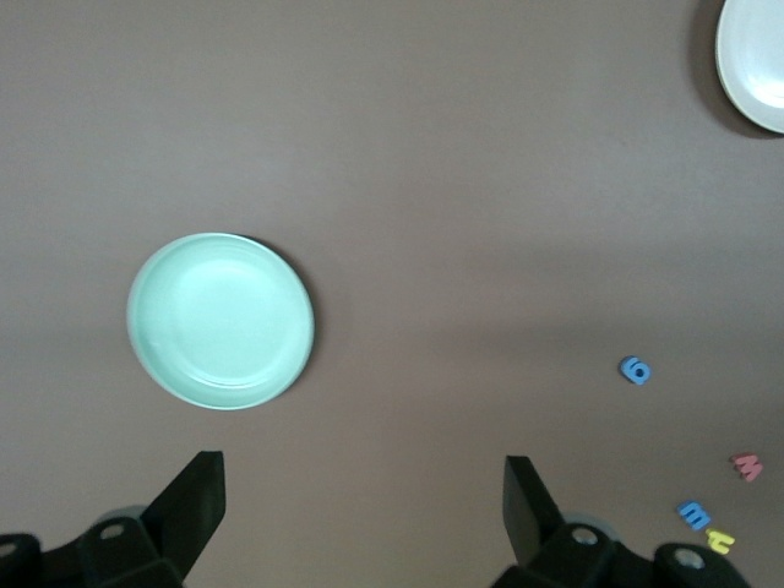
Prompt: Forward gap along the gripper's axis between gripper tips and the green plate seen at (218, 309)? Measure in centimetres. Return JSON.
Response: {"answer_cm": 37.4}

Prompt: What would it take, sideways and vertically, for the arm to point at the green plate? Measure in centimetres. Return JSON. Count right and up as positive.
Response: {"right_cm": -19.1, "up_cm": 1.8}

